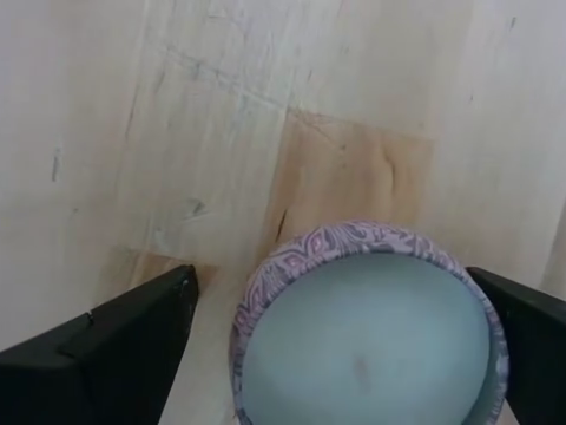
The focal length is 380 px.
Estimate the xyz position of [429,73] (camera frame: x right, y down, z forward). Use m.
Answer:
(0.040, -0.038, 0.102)

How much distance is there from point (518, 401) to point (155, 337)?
8.1 cm

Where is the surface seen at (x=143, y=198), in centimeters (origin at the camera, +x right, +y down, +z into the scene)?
(-3.8, -0.4, 10.4)

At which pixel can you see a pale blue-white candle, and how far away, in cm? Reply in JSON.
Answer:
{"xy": [364, 347], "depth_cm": 8.3}

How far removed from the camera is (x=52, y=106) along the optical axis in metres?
0.100

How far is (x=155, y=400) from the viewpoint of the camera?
0.274ft

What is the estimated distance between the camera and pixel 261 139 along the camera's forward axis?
103 millimetres

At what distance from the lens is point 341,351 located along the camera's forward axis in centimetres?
8.4

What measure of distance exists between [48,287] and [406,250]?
0.312 feet

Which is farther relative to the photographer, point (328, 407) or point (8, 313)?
point (8, 313)

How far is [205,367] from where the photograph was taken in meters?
0.111

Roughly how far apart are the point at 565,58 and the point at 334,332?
0.324 feet

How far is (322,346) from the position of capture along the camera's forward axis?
8.3 cm

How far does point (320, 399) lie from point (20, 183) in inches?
3.70

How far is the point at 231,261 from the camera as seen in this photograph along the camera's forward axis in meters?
0.107

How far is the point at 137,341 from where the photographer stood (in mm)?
75
